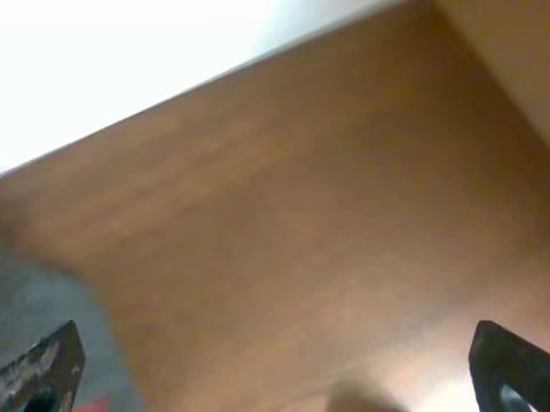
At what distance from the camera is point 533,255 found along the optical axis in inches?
18.41

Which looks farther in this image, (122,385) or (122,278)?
(122,278)

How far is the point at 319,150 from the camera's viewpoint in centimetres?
49.6

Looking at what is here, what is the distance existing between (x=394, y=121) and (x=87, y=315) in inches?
18.06

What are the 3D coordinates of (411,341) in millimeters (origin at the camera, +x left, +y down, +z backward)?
(-162, 160, -434)

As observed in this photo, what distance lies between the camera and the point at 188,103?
0.51 m

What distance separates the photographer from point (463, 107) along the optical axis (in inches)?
20.57

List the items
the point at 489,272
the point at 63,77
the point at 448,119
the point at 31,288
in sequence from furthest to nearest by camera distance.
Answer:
the point at 448,119, the point at 489,272, the point at 31,288, the point at 63,77

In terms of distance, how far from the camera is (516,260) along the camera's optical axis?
465mm

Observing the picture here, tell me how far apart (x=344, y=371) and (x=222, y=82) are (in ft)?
1.32

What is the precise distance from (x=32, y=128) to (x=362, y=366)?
471 millimetres

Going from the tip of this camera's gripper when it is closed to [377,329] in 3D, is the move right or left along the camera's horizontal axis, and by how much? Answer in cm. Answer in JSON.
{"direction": "right", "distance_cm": 12.0}

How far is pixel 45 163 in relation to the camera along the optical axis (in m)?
0.48

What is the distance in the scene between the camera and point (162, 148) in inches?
19.25

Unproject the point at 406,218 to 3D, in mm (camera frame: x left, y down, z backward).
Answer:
(-169, 15, -475)

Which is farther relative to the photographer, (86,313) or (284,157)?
(284,157)

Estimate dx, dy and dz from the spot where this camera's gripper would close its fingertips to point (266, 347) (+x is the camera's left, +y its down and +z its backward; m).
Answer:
(0.011, 0.128, -0.333)

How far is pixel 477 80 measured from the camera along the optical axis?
21.11 inches

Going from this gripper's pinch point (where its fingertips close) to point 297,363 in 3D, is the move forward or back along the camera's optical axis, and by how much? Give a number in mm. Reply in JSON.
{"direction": "forward", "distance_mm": 329}

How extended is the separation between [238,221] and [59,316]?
0.750ft

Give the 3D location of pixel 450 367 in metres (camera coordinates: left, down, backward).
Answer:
(-0.205, 0.189, -0.428)

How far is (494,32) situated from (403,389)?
0.49 m

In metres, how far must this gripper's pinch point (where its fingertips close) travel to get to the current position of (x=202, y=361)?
0.36

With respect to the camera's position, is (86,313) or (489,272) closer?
(86,313)

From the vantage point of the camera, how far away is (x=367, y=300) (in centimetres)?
44.5

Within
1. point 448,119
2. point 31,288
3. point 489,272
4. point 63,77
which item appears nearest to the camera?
point 63,77

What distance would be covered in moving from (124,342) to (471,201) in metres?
0.46
